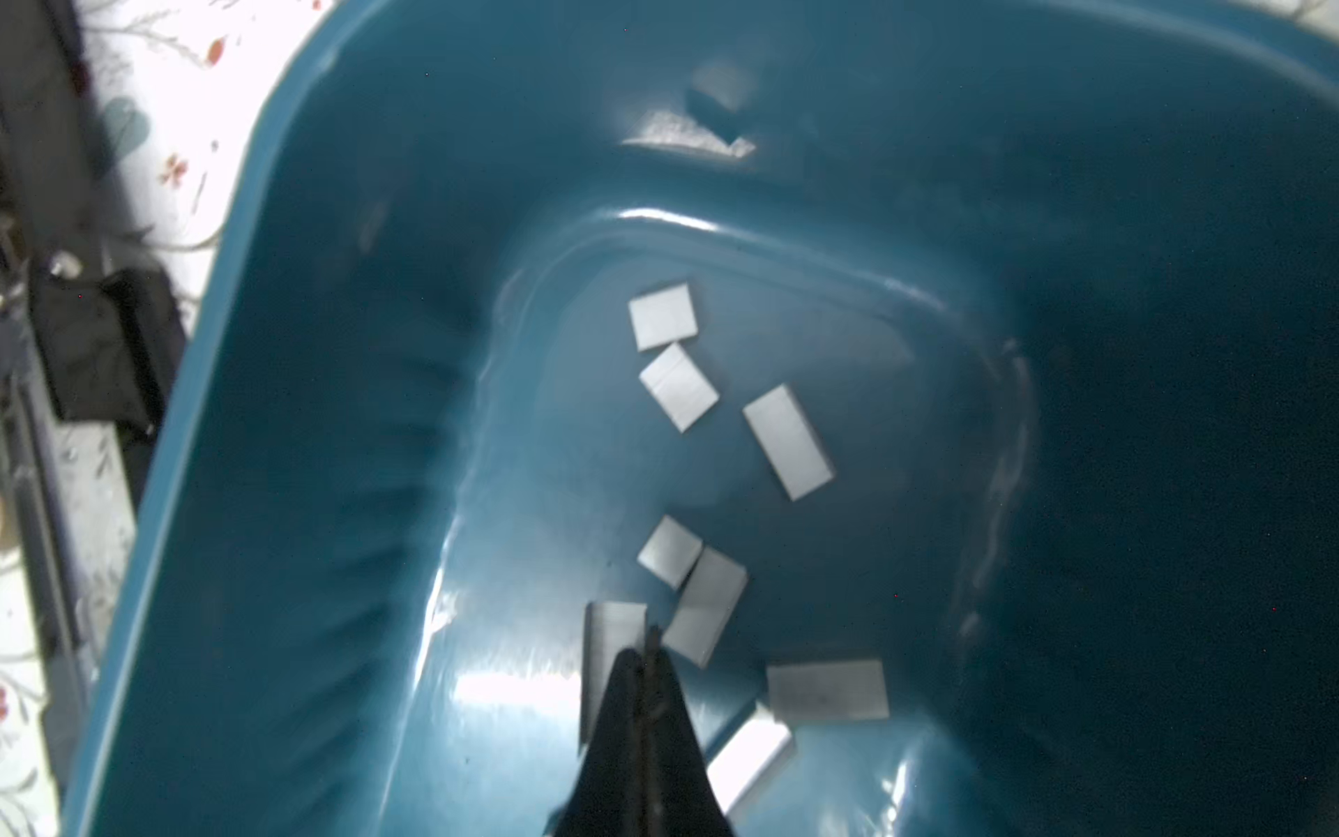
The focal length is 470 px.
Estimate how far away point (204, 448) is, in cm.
7.2
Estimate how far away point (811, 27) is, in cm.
7.1
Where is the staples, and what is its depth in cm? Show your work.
Location: (788, 450)
Endpoints: (763, 394), (815, 489)
Apparent size = √((815 − 763)² + (489 − 394)²) = 108 px
Physical size ≈ 2.6 cm
Distance = focal length × physical size / apparent size = 470 × 2.6 / 108 = 11.3 cm
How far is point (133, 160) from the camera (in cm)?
15.4
